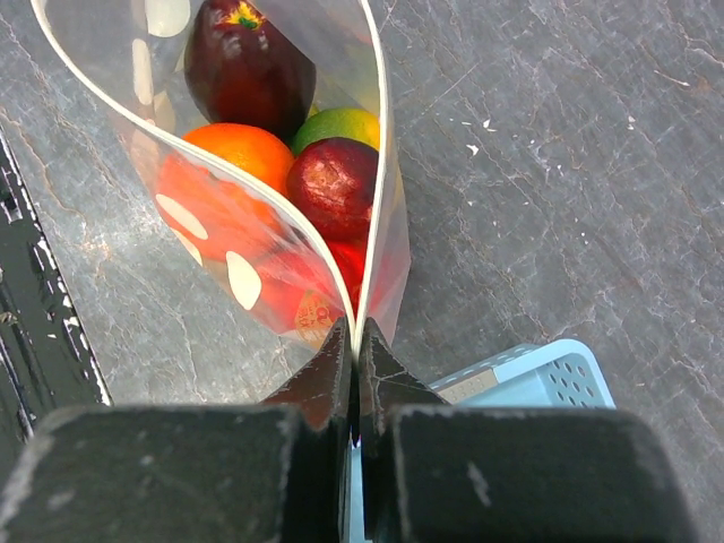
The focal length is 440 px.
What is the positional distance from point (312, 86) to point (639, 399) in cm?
35.9

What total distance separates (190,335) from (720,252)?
45.3 cm

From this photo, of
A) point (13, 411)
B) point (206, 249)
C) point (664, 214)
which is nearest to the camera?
point (206, 249)

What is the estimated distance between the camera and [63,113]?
0.35 metres

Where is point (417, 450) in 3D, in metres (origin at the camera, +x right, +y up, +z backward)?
(0.004, -0.013, -0.033)

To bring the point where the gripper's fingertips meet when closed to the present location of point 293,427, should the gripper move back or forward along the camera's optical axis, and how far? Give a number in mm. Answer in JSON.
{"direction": "back", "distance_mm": 112}

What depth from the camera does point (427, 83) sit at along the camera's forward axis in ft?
1.21

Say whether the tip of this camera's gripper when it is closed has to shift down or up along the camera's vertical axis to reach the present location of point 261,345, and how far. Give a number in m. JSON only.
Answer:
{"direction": "down", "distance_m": 0.041}

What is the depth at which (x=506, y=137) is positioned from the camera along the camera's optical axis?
0.37 m

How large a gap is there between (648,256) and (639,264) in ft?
0.04

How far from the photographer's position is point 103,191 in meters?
0.35

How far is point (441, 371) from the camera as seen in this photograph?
0.36m

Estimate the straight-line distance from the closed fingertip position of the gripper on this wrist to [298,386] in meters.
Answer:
0.06

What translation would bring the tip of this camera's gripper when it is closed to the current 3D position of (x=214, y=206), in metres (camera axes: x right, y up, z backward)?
(-0.061, 0.045, -0.038)

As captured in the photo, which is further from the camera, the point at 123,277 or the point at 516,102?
the point at 516,102

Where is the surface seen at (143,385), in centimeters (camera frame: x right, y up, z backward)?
(-17.3, -8.9, -34.8)

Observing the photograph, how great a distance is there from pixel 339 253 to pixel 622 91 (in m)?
0.32

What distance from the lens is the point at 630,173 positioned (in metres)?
0.38

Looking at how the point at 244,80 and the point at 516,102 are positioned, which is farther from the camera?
the point at 516,102

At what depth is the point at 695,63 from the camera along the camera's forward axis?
0.38 meters

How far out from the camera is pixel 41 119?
351mm

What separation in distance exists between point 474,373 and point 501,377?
0.02 metres

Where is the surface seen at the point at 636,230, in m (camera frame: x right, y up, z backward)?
(0.235, 0.037, -0.375)

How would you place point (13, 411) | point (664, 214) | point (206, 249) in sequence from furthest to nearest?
point (664, 214), point (13, 411), point (206, 249)

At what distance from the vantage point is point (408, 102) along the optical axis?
369 mm

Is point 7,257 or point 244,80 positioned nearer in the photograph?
point 244,80

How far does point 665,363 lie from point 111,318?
460 mm
